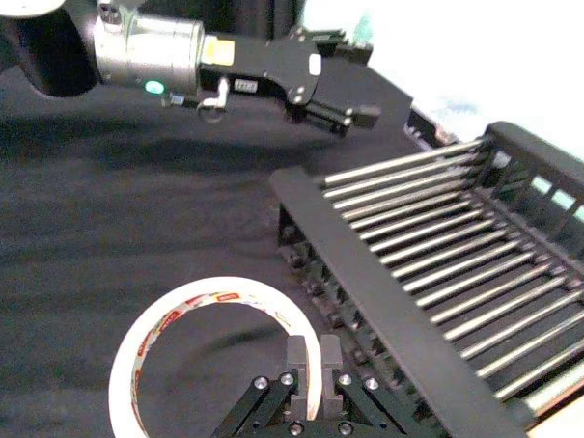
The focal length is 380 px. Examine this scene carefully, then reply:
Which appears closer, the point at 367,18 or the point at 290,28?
the point at 367,18

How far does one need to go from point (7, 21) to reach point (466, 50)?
0.512 metres

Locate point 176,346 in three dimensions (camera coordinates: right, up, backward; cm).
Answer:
(-8.3, -9.2, -27.1)

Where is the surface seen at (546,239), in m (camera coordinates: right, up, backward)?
(0.237, -0.019, -0.345)

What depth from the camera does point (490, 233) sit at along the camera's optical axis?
0.374m

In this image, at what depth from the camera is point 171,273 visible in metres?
0.321

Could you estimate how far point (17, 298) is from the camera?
294 millimetres

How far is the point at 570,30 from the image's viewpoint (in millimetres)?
390

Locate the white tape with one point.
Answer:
(144, 347)

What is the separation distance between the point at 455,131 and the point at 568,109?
115 millimetres

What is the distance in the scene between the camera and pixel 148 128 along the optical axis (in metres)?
0.504

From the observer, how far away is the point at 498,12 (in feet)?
1.518

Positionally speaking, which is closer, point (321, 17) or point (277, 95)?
point (277, 95)

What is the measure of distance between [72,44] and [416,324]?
31.7 centimetres

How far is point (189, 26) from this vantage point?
0.309 metres

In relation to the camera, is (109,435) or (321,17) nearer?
(109,435)

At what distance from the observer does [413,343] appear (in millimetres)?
184

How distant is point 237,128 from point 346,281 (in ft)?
1.165
